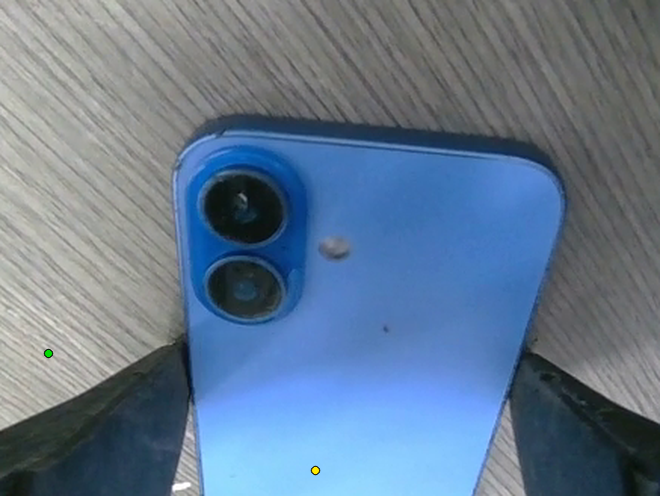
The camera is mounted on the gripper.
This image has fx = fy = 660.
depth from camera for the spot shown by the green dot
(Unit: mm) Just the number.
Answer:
153
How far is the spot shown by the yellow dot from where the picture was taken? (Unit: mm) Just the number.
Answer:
156
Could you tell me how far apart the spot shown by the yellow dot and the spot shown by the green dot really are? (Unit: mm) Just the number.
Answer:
68
